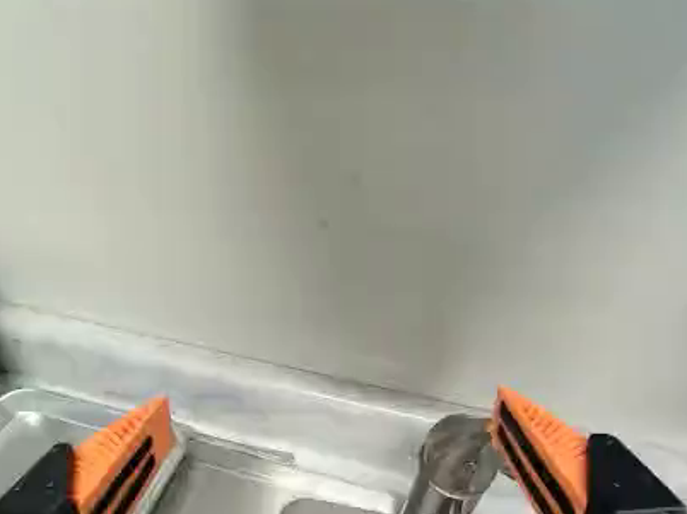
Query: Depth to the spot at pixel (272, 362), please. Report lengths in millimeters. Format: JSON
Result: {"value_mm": 411}
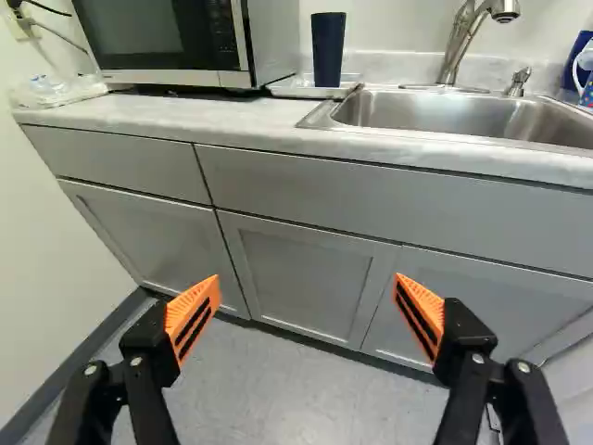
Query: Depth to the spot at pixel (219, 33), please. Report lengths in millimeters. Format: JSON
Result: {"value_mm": 483}
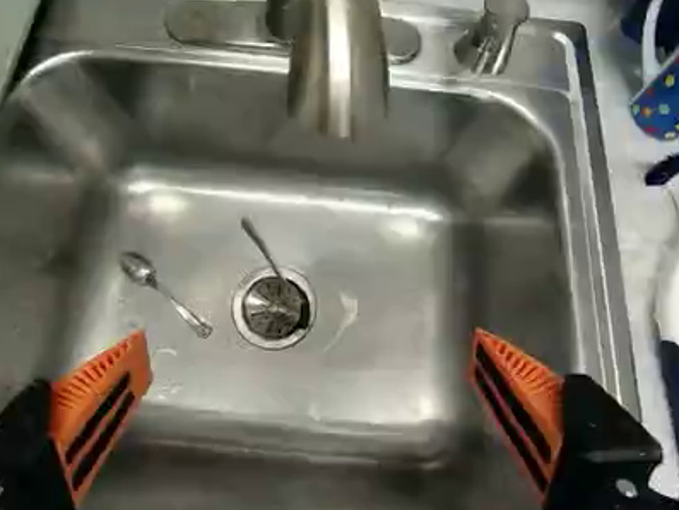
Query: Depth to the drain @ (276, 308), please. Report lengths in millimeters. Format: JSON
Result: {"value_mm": 545}
